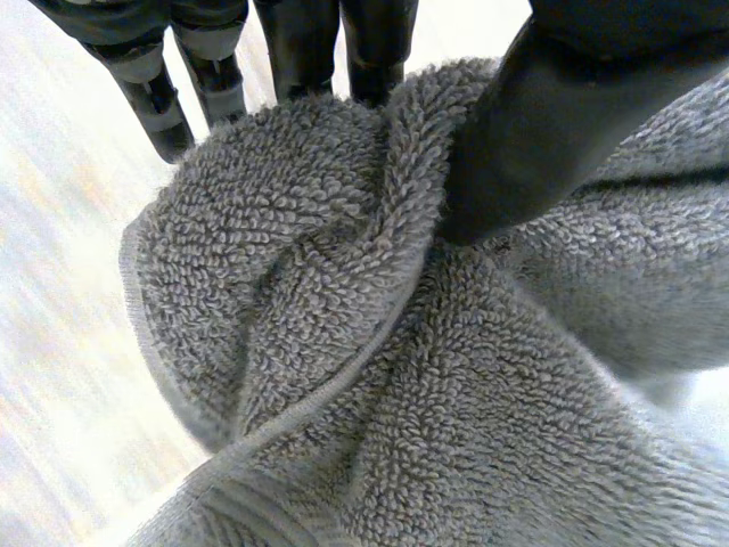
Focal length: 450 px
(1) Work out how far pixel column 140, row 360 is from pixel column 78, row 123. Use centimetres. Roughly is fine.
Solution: ~31 cm
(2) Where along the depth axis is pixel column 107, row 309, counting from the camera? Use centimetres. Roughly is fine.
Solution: Somewhere near 57 cm.
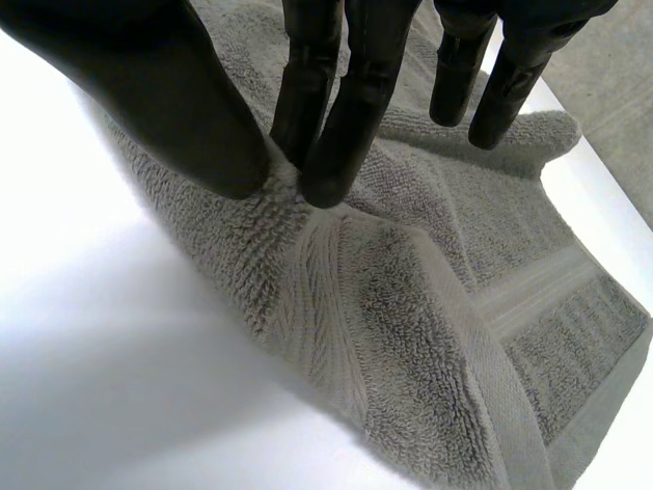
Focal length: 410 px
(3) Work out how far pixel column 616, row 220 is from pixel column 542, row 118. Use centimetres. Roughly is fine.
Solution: ~26 cm
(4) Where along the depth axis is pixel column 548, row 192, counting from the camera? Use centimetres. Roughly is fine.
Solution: Somewhere near 42 cm.
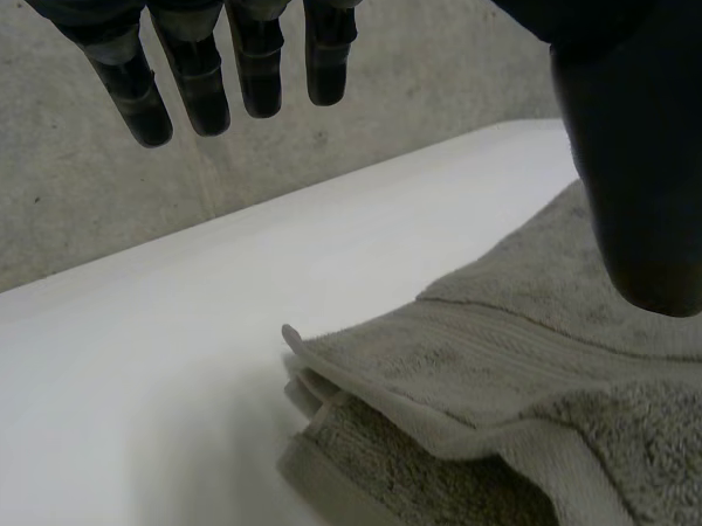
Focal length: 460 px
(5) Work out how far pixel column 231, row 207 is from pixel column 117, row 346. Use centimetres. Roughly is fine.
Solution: ~39 cm
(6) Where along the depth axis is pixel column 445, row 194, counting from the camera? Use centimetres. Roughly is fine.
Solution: Somewhere near 56 cm.
